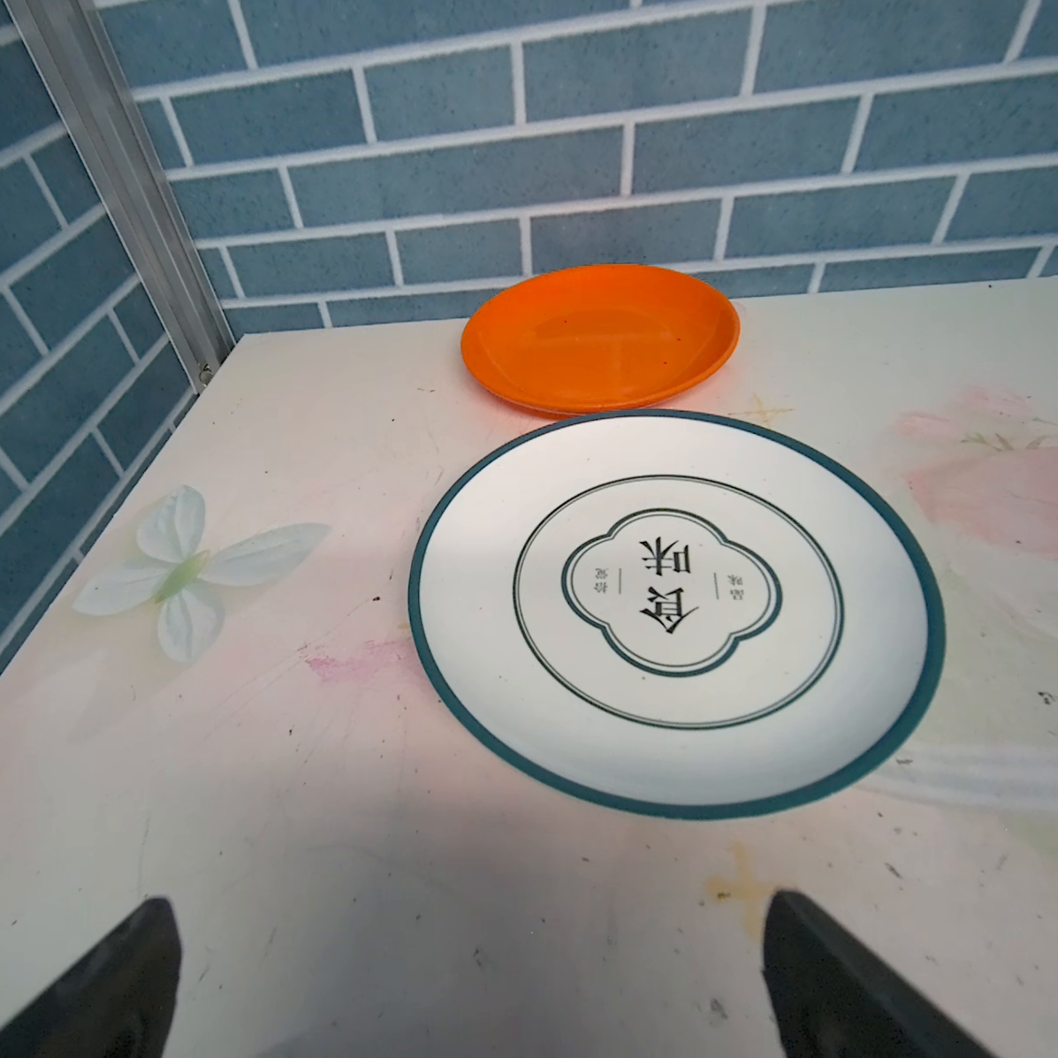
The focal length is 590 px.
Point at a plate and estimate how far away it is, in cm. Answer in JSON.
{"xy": [676, 613], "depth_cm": 22.1}
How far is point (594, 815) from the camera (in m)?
0.183
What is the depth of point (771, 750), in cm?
17.9
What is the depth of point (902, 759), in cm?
18.1
